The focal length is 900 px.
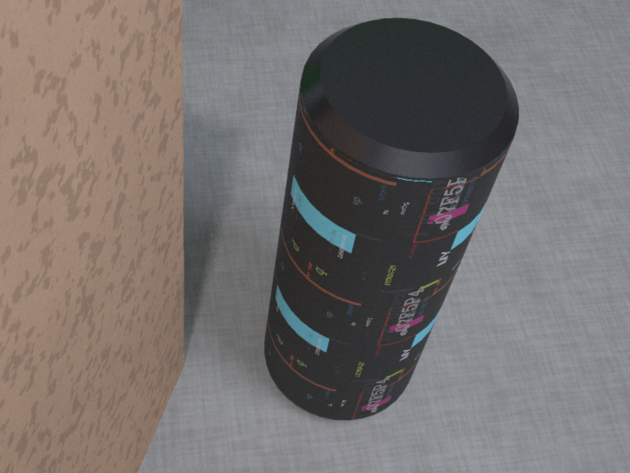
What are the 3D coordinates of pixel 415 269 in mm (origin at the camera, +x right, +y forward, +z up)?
(26, 231, -8)

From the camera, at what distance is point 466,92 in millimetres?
213

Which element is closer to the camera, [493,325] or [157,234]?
[157,234]

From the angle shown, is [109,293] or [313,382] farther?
[313,382]

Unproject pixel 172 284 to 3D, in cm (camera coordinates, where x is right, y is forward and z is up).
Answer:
(-4.0, 25.6, -1.4)

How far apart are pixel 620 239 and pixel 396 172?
0.198m

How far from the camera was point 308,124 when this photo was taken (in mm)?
210

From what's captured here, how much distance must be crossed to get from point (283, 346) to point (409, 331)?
0.147 feet

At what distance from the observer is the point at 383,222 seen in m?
0.215

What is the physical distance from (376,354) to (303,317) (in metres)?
0.024

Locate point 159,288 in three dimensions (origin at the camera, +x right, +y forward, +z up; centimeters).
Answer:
(-4.2, 24.1, -1.4)

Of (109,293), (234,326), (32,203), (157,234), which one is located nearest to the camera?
(32,203)

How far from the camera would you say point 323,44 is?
0.221m

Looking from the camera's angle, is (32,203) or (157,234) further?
(157,234)

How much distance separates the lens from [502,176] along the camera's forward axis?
38.0 centimetres

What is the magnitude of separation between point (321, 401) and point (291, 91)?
0.157 metres

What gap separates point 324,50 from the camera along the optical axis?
21.7 cm

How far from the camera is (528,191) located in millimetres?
377

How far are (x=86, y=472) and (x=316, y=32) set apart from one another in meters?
0.256

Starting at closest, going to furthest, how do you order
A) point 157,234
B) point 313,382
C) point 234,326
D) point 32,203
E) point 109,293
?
point 32,203 → point 109,293 → point 157,234 → point 313,382 → point 234,326

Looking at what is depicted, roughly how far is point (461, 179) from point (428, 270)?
0.121ft

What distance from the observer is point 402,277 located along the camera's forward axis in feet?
0.765

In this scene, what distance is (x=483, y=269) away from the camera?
1.150ft
